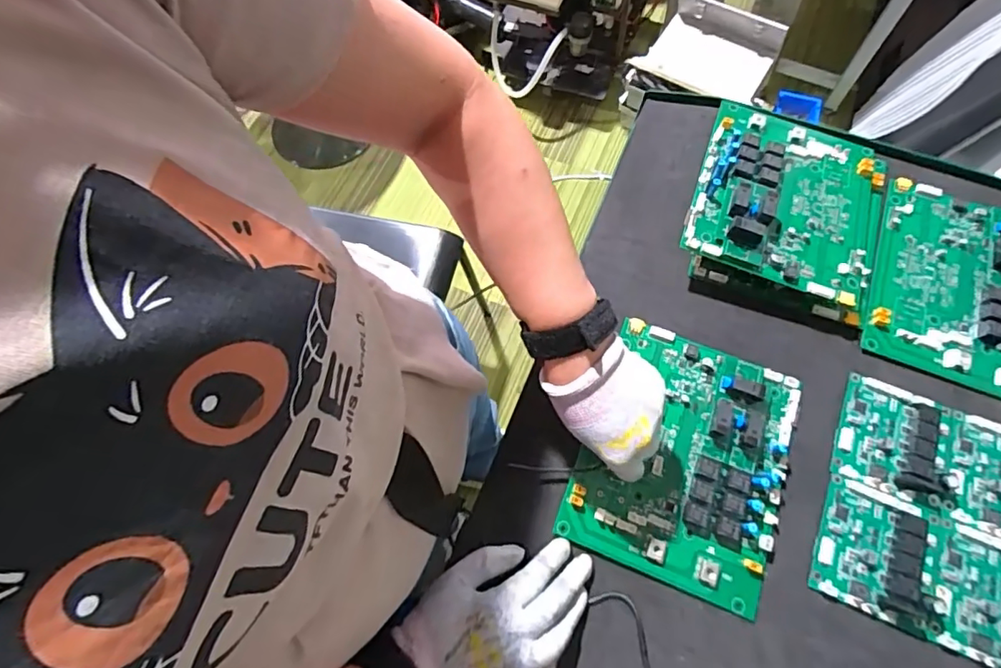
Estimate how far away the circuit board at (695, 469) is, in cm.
46.2
